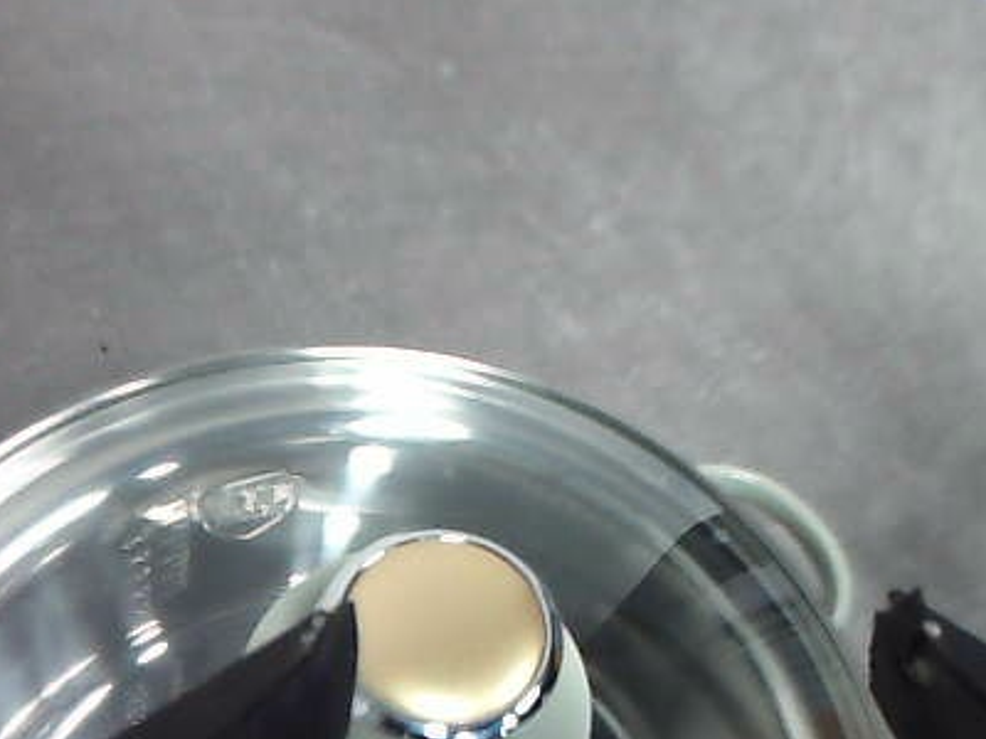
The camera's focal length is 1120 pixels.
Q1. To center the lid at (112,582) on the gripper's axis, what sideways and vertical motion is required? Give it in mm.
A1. 130 millimeters left, then 71 millimeters down

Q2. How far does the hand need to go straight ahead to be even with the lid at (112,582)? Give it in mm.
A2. around 139 millimeters

